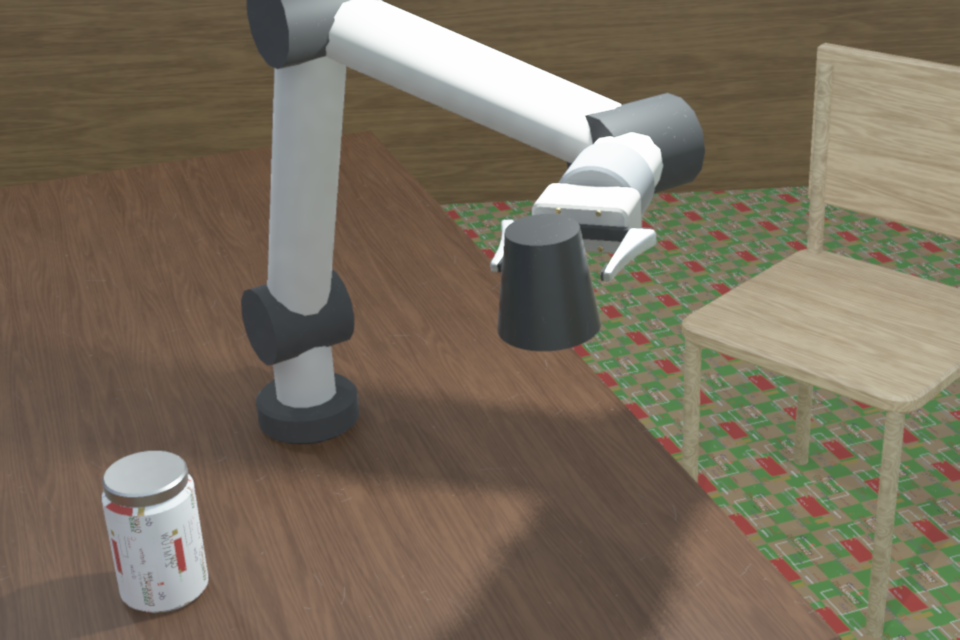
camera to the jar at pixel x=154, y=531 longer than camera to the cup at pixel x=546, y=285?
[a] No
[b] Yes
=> b
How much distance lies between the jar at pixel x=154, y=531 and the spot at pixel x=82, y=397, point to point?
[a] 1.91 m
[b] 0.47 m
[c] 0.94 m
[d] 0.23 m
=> b
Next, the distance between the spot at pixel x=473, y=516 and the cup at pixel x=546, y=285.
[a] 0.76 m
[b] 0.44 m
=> b
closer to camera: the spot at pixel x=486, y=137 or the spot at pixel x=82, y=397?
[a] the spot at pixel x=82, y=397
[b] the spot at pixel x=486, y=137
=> a
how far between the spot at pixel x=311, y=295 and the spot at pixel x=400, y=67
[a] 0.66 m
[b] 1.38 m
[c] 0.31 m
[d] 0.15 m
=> c
